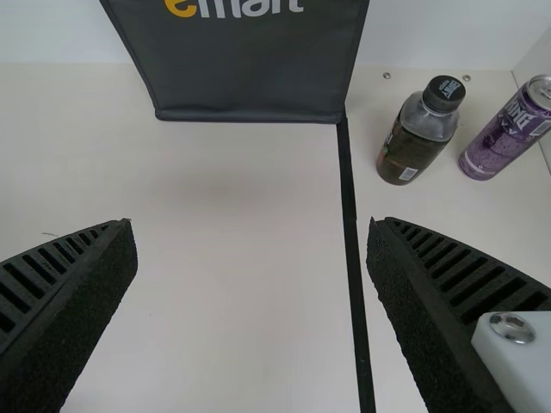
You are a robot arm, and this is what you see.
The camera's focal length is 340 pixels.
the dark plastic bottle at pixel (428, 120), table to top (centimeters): 16.9
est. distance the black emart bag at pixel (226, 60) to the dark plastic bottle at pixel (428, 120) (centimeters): 26.1
